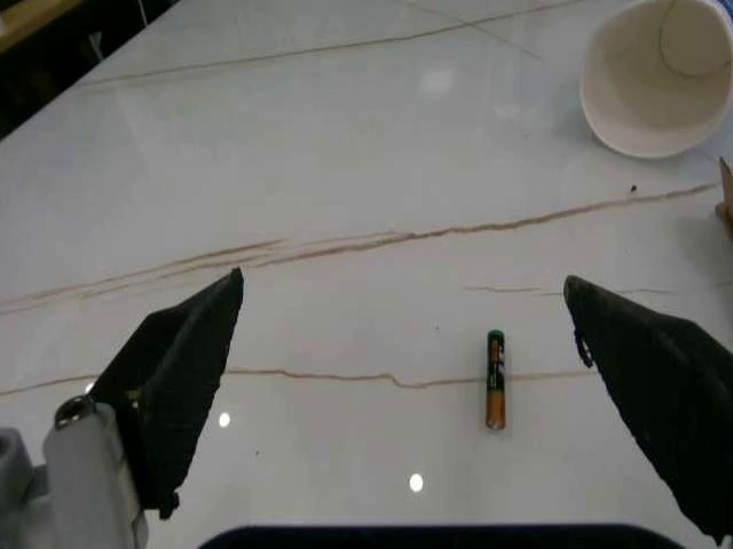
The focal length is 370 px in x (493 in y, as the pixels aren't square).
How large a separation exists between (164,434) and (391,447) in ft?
0.421

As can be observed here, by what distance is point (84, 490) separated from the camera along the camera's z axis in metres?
0.060

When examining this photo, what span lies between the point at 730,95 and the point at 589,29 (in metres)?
0.194

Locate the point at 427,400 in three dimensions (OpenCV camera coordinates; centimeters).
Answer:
(3.4, 4.9, 19.4)

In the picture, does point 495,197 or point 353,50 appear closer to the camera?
point 495,197

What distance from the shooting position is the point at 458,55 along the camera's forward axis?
0.395 metres

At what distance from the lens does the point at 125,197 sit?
373mm

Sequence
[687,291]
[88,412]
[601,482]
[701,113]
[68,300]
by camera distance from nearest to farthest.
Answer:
1. [88,412]
2. [601,482]
3. [687,291]
4. [701,113]
5. [68,300]

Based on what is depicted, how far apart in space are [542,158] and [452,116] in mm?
88

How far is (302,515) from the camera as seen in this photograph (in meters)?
0.175

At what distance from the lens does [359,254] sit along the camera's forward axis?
0.262m

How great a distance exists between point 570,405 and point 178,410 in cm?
17.3

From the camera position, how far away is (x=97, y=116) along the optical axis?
508 millimetres

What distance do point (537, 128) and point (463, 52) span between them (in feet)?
0.450

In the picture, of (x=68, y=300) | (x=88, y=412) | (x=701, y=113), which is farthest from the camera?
(x=68, y=300)

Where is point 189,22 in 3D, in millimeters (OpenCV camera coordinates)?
(-319, -350, 678)

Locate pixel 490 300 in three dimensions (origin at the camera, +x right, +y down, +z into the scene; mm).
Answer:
(76, 11, 219)

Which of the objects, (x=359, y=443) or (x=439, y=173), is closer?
(x=359, y=443)

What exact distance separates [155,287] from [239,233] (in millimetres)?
72

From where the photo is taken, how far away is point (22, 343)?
0.282 metres

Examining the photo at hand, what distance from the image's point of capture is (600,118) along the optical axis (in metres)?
0.273

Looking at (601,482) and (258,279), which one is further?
(258,279)

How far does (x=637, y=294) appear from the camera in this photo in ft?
0.663
